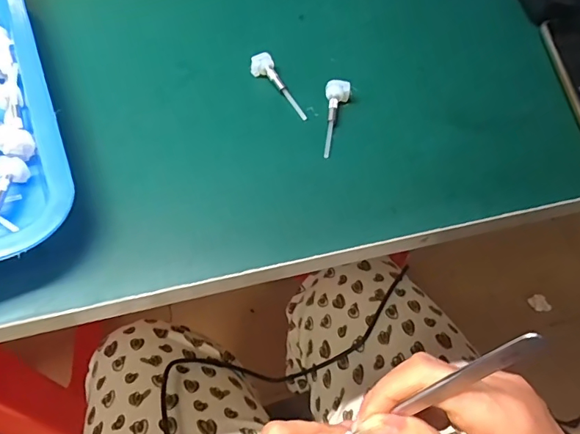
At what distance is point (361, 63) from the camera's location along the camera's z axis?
0.380 m

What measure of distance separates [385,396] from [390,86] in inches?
9.56

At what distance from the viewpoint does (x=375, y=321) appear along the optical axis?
0.511m

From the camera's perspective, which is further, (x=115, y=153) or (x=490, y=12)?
(x=490, y=12)

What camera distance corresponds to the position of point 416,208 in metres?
0.312

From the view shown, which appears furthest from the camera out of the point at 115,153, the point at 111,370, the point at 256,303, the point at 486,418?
the point at 256,303

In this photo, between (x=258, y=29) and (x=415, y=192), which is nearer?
(x=415, y=192)

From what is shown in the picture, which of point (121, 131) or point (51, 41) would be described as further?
point (51, 41)

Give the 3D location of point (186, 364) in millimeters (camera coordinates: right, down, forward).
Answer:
(-115, 163, 502)

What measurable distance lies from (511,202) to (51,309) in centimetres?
29.7

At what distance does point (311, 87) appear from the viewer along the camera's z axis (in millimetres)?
361

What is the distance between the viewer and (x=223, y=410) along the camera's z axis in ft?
1.515

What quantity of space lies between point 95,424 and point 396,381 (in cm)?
36.2

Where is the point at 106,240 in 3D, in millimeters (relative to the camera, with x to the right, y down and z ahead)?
(-113, 15, 281)

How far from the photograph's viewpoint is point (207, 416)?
0.453 meters

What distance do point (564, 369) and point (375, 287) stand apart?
670mm

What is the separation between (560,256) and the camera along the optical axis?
41.28 inches

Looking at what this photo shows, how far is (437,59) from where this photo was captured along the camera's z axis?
388 millimetres

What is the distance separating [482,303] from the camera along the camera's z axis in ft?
3.294

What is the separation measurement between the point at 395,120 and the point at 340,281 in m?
0.263

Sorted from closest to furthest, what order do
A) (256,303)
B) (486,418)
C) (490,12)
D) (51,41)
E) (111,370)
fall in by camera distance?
(486,418)
(51,41)
(490,12)
(111,370)
(256,303)

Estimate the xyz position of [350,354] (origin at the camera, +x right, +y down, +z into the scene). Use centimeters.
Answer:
(6.6, 15.1, 49.9)

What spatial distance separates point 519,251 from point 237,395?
80.1cm
